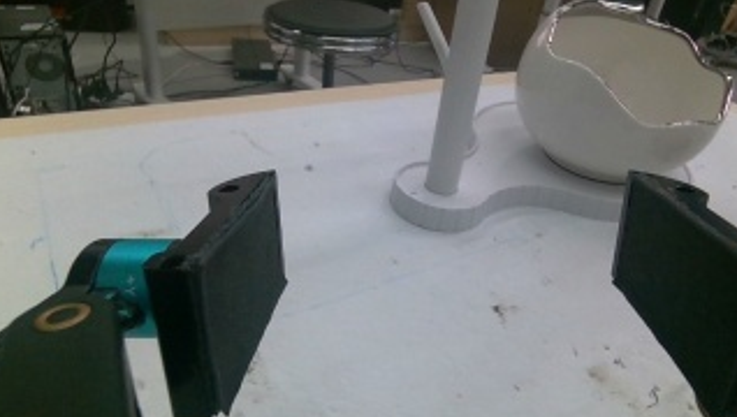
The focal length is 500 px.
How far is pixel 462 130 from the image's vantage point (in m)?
0.278

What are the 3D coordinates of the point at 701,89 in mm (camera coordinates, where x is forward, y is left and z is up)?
(325, -227, 82)

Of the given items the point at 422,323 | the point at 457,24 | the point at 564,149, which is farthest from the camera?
the point at 564,149

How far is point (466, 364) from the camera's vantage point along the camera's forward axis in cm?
21.0

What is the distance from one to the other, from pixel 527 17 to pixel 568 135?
2.533 m

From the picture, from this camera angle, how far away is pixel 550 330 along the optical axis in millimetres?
230

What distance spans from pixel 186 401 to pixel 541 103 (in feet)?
0.948

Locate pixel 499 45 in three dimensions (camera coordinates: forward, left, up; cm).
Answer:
(263.1, -70.1, 87.5)

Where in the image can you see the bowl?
(622, 96)

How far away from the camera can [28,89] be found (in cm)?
141.2

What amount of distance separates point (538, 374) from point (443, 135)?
136 millimetres

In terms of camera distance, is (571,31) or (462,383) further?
(571,31)

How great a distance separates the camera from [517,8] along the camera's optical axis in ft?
8.259

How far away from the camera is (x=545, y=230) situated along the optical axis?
0.300 meters

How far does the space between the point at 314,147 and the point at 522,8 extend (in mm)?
2520

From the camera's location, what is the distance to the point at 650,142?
28.4 cm

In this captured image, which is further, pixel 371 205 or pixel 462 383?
pixel 371 205

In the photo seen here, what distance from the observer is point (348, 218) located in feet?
0.949
